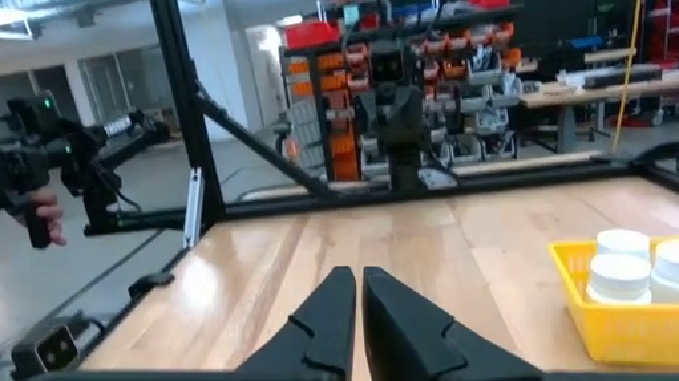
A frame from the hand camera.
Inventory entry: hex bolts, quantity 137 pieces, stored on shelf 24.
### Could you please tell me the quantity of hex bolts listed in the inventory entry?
The entry lists 137 pieces of hex bolts.

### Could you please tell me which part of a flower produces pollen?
The anther, part of the stamen

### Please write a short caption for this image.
A robot gripper reaches over a wooden work surface in a busy workshop.

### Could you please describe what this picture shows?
A black gripper points out over a wooden tabletop with a yellow basket of white containers on the right, while a workshop with racks of red and orange bins fills the background.

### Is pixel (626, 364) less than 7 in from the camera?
nope

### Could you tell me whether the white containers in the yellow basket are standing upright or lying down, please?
Standing upright

